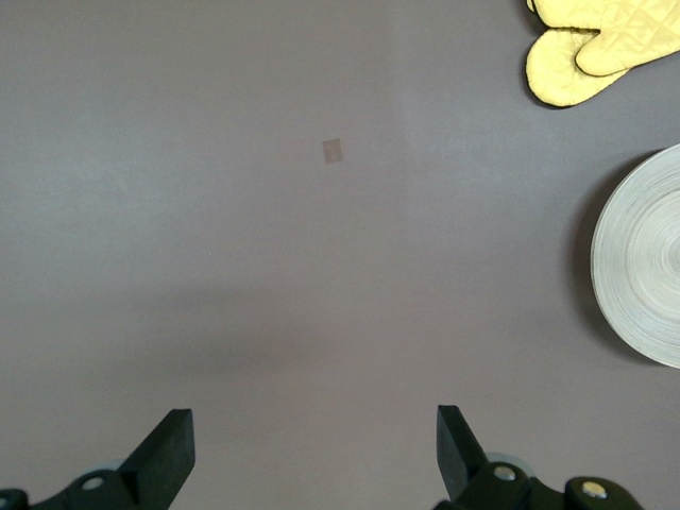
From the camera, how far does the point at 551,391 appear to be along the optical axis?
22.92 inches

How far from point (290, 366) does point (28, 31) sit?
57.5cm

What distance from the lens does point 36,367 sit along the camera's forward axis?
603mm

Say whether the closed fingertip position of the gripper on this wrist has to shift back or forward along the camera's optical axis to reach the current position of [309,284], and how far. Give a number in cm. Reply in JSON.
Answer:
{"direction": "forward", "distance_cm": 40.9}

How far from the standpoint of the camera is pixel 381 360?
0.583m

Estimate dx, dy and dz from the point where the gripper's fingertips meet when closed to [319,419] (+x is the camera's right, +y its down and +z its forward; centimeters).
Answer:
(-2.4, 16.9, 43.2)

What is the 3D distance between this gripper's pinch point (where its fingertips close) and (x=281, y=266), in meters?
0.419

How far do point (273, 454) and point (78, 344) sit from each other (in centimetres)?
32.8

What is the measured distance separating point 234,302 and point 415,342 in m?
0.262

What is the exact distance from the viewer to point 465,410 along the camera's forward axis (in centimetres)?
58.9

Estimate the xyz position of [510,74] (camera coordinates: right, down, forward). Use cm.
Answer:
(21.9, -24.2, 53.6)

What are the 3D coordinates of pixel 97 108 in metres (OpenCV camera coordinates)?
(-0.336, -0.206, 0.558)

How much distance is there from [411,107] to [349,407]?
42.5 cm

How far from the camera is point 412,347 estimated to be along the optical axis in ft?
1.903

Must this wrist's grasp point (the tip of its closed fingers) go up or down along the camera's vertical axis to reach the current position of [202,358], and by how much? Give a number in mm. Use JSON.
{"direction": "down", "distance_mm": 81}

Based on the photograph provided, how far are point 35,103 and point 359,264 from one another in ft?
1.627

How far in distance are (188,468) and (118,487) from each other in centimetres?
4.5

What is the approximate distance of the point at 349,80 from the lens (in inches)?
21.40

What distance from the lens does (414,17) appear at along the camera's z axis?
1.746 ft

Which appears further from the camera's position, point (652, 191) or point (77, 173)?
point (77, 173)

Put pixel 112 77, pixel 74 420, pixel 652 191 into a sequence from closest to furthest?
pixel 652 191 < pixel 112 77 < pixel 74 420

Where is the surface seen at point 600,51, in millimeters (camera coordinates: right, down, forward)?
(318, -257, 504)

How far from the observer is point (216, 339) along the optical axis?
23.16 inches

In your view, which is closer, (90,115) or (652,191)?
(652,191)

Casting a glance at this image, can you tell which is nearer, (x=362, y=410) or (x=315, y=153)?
(x=315, y=153)

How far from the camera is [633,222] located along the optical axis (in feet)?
1.719

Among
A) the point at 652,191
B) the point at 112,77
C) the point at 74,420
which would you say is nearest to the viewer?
the point at 652,191
